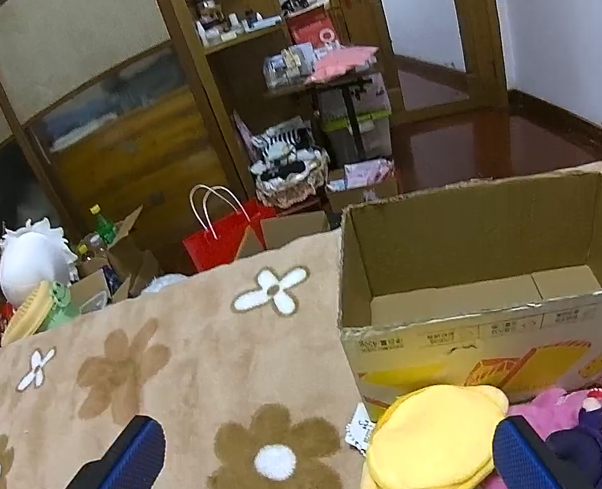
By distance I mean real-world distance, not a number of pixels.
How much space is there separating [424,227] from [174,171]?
1.261m

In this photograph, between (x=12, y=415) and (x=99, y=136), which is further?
(x=99, y=136)

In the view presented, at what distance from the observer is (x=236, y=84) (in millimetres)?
1432

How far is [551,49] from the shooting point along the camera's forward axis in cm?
146.6

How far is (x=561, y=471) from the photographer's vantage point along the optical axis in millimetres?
62

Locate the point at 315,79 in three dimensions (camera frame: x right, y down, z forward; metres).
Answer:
(0.037, -0.501, 1.109)

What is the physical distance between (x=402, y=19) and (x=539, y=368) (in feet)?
6.563

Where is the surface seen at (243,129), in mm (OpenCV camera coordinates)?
(-221, -440, 1435)

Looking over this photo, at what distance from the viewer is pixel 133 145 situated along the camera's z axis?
134.7 centimetres

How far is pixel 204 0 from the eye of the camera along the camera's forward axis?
1.212m

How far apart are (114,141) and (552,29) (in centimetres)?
198.1

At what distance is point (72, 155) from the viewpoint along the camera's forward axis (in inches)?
51.40

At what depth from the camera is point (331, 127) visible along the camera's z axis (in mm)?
1550

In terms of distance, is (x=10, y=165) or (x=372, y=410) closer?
(x=372, y=410)

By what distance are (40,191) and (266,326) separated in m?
1.472

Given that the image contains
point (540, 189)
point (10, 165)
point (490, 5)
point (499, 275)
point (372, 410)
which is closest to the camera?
point (372, 410)

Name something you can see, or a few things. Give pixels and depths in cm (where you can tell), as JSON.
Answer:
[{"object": "empty cardboard box", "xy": [500, 299]}, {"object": "yellow plush toy", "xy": [430, 451], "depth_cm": 18.0}]

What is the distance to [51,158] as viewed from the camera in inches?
50.32
